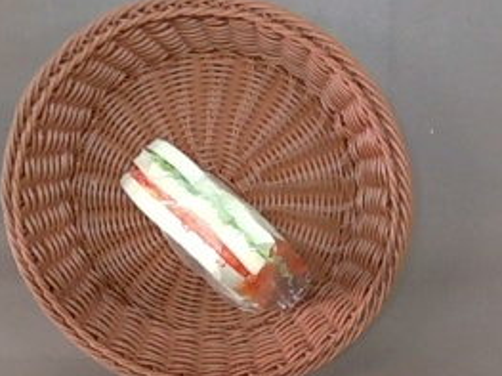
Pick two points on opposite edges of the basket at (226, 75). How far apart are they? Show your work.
True span: about 29.3 cm
Edges: (2, 194), (411, 194)
Span in pixels = 411 - 2 = 409 px
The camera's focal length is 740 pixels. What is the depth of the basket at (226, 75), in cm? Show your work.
Depth = focal length * true span / span in pixels = 740 * 29.3 / 409 = 53.0 cm
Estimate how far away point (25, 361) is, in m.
0.615
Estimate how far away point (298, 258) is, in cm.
54.4
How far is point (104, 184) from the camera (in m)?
0.574
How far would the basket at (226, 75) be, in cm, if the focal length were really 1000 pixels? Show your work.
Depth = focal length * true span / span in pixels = 1000 * 29.3 / 409 = 71.6 cm
